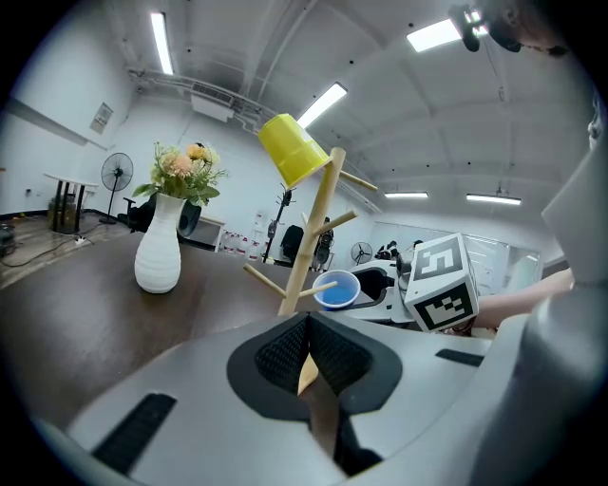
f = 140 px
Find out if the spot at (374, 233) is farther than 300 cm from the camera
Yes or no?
yes

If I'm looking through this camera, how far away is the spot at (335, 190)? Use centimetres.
about 420.2 cm

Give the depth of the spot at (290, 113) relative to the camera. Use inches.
about 103.0 in

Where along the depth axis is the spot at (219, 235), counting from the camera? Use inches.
about 85.7 in

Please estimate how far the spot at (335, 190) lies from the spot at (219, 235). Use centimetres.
about 344.0 cm

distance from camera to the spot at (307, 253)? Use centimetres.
about 18.1 cm

